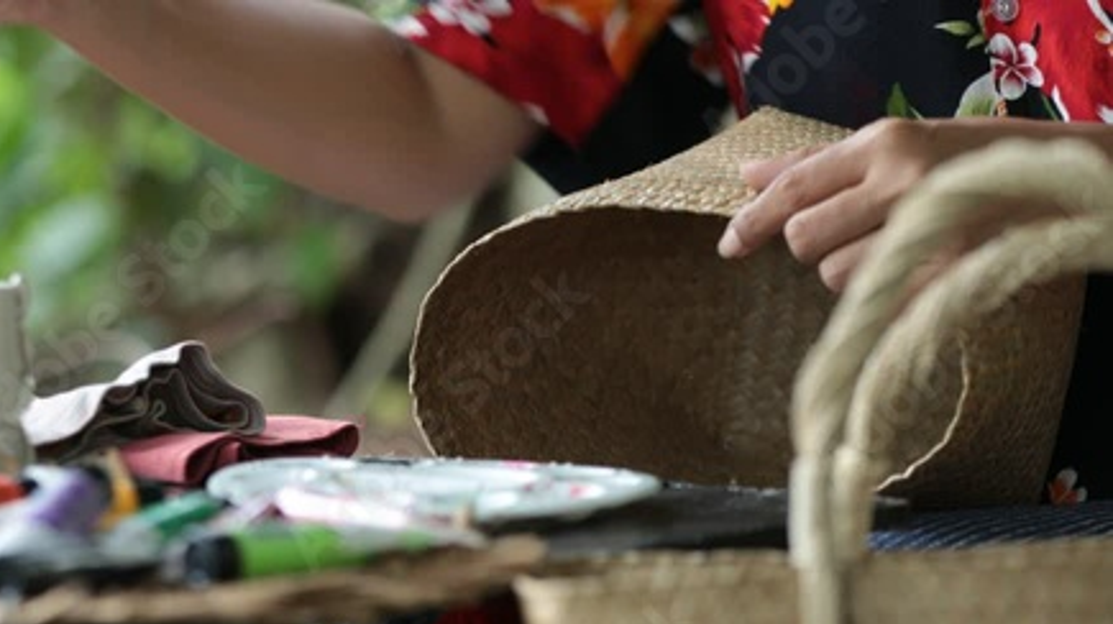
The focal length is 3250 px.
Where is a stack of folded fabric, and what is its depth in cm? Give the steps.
Pixel: (175, 420)
Opposite edges: (24, 413), (356, 430)
Apparent size = √((356 - 24)² + (430 - 413)²) = 332 px
Physical size ≈ 16.5 cm
Depth = focal length · physical size / apparent size = 3250 · 16.5 / 332 = 161.5 cm
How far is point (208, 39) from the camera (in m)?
2.042
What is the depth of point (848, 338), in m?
1.294
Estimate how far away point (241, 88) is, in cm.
207.1
